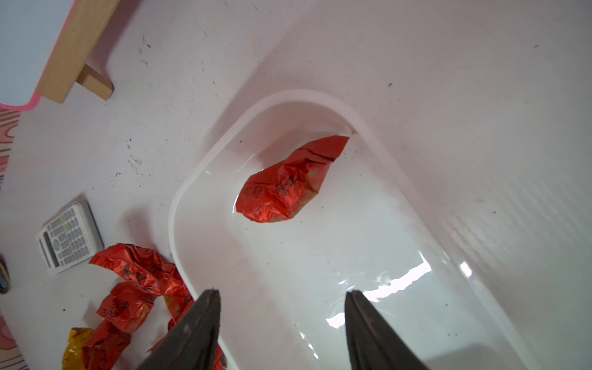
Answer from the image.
The length of the crinkled red foil tea bag @ (138, 264) is what?
0.081 meters.
If I'm looking through this camera, how far away is the red sachet @ (278, 190)?
0.140 meters.
